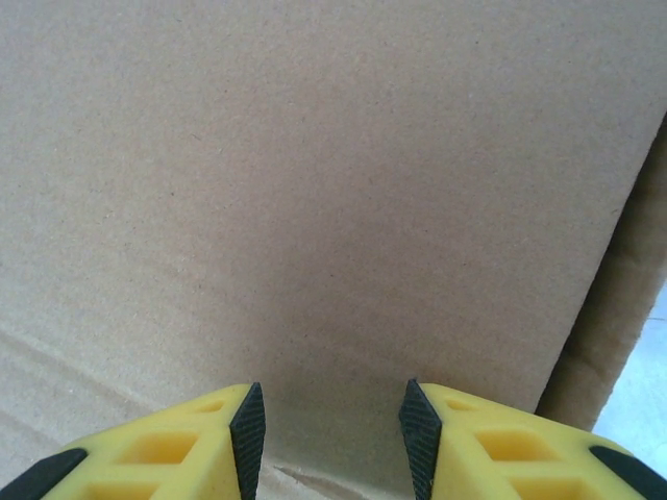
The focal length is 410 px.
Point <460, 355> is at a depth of 0.094m.
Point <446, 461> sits 0.064m from the camera.
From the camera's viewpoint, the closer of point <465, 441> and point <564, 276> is point <465, 441>.
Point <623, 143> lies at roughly 0.086m from the camera.
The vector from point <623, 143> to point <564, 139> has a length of 0.012m.
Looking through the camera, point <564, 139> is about 0.088m away.
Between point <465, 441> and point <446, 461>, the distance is 0.004m.
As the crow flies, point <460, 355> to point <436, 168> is 0.043m.
